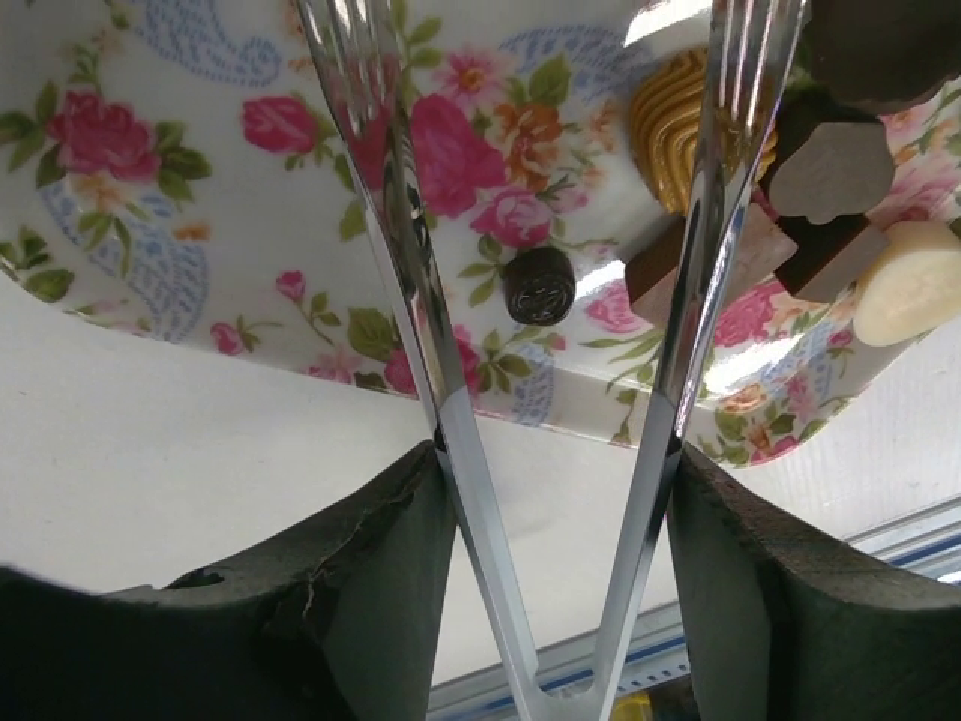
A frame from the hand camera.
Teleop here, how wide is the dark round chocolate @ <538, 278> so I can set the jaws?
Looks like 16 millimetres.
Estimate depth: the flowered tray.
130 millimetres from the camera.
